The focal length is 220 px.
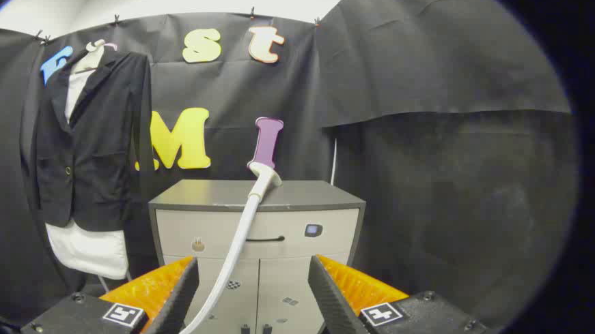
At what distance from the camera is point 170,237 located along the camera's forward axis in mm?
436

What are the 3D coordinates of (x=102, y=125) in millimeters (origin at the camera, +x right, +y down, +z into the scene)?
(-510, -138, 405)

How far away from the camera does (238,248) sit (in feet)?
1.359

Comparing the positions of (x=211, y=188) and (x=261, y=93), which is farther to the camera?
(x=261, y=93)

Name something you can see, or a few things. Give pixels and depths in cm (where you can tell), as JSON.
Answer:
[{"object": "grey cabinet", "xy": [305, 194], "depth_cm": 58.9}, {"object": "white garment", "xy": [91, 249], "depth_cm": 36.6}, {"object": "dark jacket", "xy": [91, 137], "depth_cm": 38.8}, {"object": "steamer", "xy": [265, 175], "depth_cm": 59.3}, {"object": "pale hose", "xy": [231, 253]}]

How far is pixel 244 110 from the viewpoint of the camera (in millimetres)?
974

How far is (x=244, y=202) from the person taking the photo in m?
0.489

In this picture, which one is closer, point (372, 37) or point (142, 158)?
point (142, 158)

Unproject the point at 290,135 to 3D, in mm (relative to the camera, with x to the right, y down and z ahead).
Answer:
(-30, -178, 1068)

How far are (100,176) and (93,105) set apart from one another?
23.8cm

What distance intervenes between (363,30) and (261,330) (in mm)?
1295

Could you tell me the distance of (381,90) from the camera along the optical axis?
0.639 metres

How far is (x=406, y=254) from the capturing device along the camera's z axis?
606 millimetres

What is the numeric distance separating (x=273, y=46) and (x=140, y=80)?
0.739m

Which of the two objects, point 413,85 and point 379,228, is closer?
point 413,85

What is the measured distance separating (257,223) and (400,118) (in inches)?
23.20

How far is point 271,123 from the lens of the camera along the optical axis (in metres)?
1.029

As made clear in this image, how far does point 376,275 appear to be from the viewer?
0.713 meters
